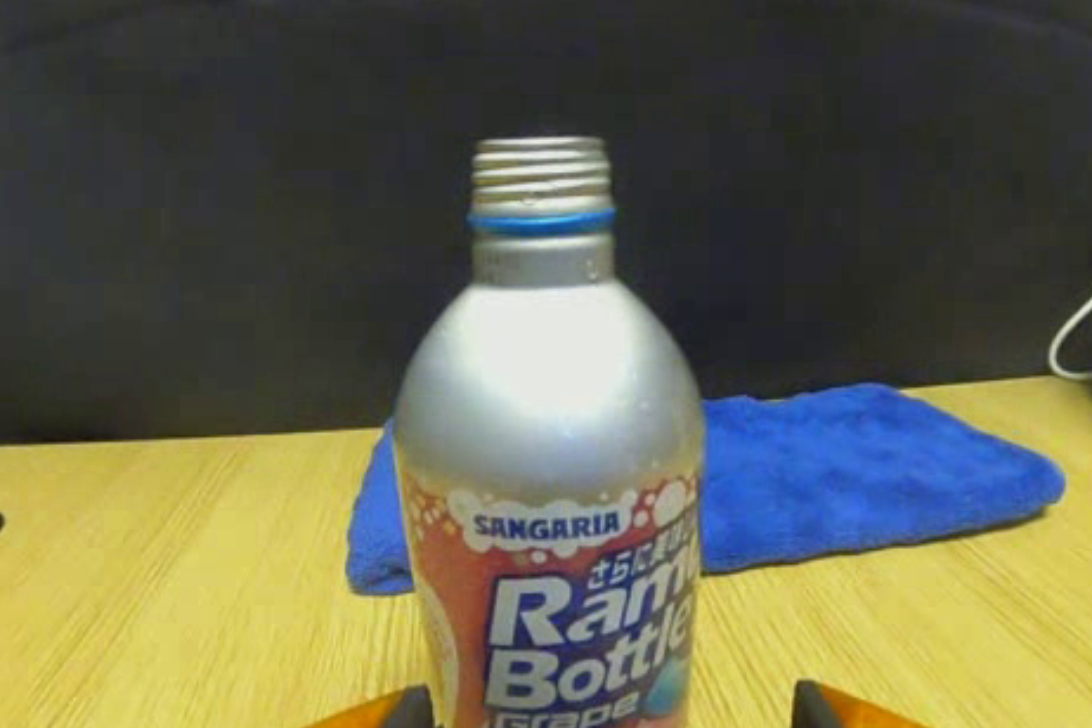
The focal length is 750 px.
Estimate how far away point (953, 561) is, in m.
0.30
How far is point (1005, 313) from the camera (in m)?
0.49
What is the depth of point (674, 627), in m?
0.14
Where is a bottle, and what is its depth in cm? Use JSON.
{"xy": [549, 398], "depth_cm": 11.8}
